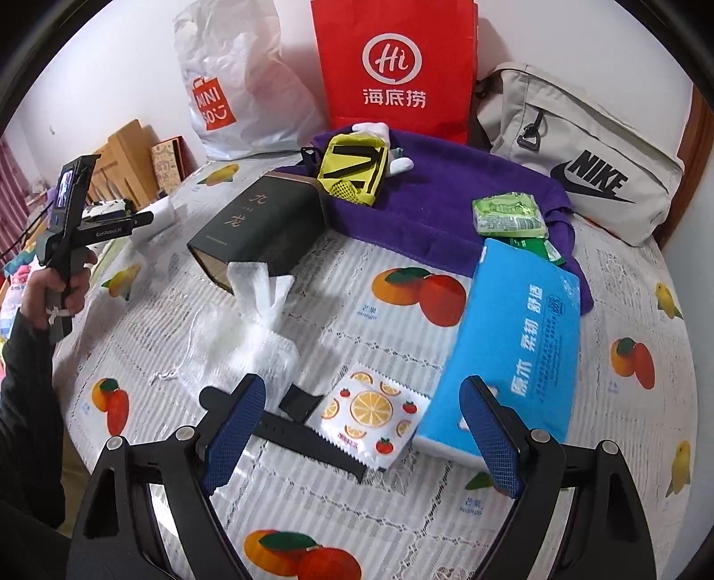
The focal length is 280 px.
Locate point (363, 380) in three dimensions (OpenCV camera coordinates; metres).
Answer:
(0.001, 0.055, 0.194)

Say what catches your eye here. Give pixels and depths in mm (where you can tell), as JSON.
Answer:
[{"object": "blue tissue pack", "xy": [509, 353], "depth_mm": 138}, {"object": "black strap", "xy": [308, 440], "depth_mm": 168}, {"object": "yellow pouch", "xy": [353, 172], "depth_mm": 296}, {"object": "dark box", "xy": [263, 223], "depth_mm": 209}, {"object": "fruit-print sachet", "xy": [373, 417], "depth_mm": 174}, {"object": "bench", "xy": [625, 446]}]

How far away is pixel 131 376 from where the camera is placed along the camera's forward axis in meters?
0.20

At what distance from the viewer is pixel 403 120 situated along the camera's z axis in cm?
34.8

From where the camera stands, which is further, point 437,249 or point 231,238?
point 437,249

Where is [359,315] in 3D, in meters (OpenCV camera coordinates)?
(-0.003, 0.010, 0.227)

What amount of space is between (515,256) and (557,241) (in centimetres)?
11.1

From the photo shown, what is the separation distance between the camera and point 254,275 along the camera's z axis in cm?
19.3

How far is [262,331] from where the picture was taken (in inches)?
7.36

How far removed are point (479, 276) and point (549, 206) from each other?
0.20 metres

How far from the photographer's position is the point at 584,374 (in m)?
0.18

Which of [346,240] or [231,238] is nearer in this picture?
[231,238]

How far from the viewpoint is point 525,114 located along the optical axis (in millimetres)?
258

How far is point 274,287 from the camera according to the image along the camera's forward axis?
7.67 inches

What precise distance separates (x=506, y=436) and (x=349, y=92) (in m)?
0.46

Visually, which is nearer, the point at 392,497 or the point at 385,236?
the point at 392,497

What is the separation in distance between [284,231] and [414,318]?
5.20 inches

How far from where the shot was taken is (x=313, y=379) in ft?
0.65
